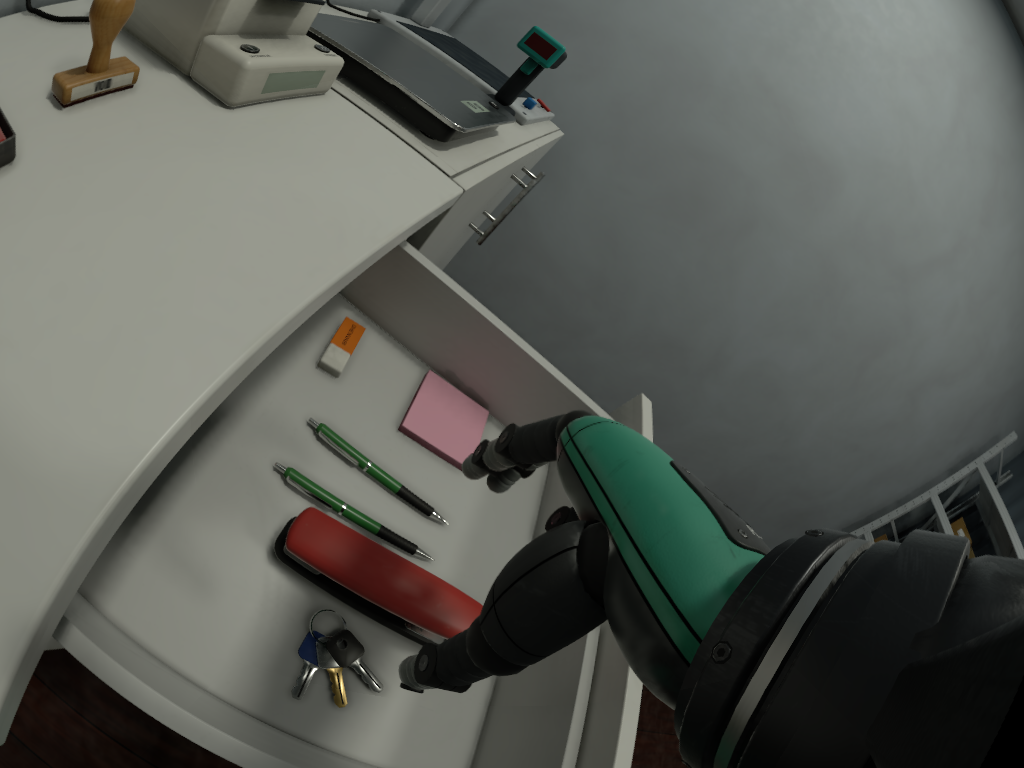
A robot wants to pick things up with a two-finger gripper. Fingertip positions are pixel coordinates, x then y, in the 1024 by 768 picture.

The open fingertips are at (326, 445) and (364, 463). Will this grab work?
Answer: No

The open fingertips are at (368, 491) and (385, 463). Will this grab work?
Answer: Yes

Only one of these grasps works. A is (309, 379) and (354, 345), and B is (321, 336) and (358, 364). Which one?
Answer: B

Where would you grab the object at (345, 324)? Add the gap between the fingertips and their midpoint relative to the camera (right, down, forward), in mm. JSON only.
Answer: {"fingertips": [[320, 336], [361, 361]], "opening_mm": 44, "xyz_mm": [-154, -31, 347]}

